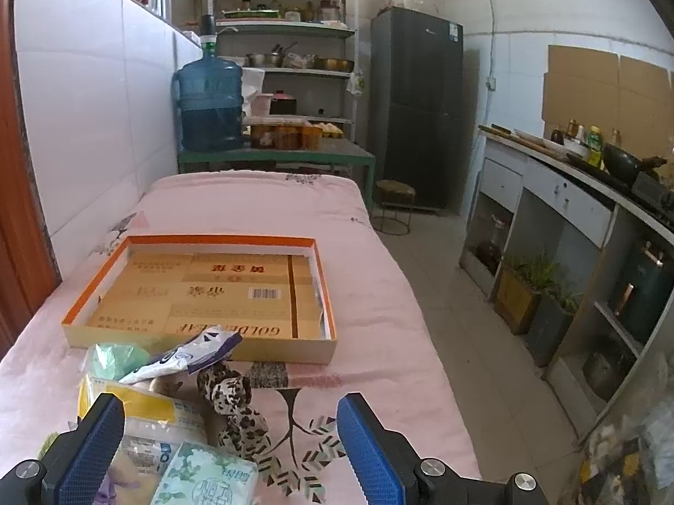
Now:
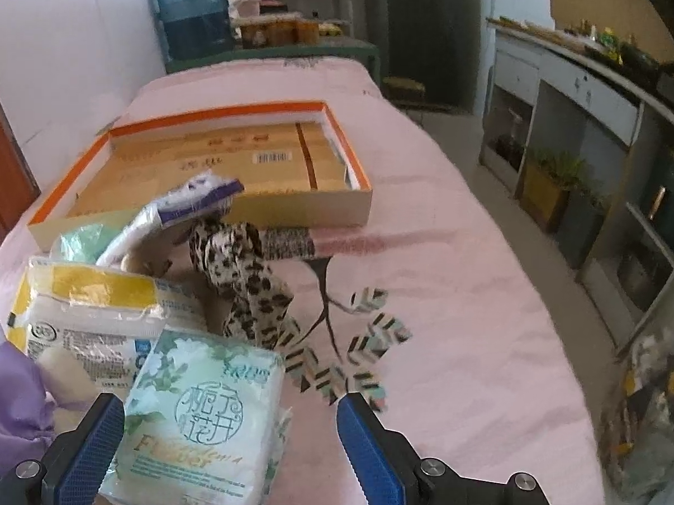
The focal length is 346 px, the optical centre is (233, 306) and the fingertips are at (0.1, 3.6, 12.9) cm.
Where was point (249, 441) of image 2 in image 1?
out of view
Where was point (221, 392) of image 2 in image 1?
[220, 484]
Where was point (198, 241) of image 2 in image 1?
[207, 380]
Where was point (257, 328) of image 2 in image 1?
[243, 447]
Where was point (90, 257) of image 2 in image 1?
[121, 370]
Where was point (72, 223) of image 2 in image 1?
[106, 335]
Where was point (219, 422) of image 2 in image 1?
[218, 501]
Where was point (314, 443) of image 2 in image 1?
out of view
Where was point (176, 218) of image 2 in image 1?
[198, 368]
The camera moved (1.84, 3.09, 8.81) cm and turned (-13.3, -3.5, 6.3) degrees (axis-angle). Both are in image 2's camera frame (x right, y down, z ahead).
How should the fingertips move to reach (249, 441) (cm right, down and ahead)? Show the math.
In image 1: out of view, so can't triangulate
Depth by eye ≈ 11.0 cm
Right of the camera ≈ 0.6 cm
Down from the camera ≈ 4.5 cm
From the fingertips = (right, down, depth) - fingertips = (0.6, 4.5, 11.0) - (0.1, 3.6, 12.9) = (0.5, 0.9, -1.9) cm
Is that point where the fingertips would close? yes
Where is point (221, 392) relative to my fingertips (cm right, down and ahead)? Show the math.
In image 1: (220, 484)
Lens distortion: large, but it has little effect on this depth
With the camera's turn undone = (220, 484) rotated by (13.3, 3.5, -6.3) degrees = (255, 391)
Shift in x = 255 - 221 = 34 px
Pixels from centre = 255 - 233 = 22 px
Depth = (focal length × move right - pixels from centre × move ahead) / shift = (346 × 1.84 - 22 × 8.81) / 34 = (636.64 - 193.82) / 34 = 442.82 / 34 = 13.0 cm
Right of the camera = (x - centre x) × depth / focal length = (221 - 233) × 13.0 / 346 = -0.5 cm
Down from the camera = (y - centre y) × depth / focal length = (392 - 306) × 13.0 / 346 = 3.2 cm
From the fingertips = (right, down, depth) - fingertips = (-0.5, 3.2, 13.0) - (0.1, 3.6, 12.9) = (-0.6, -0.4, 0.1) cm
Is that point where the fingertips would close? yes
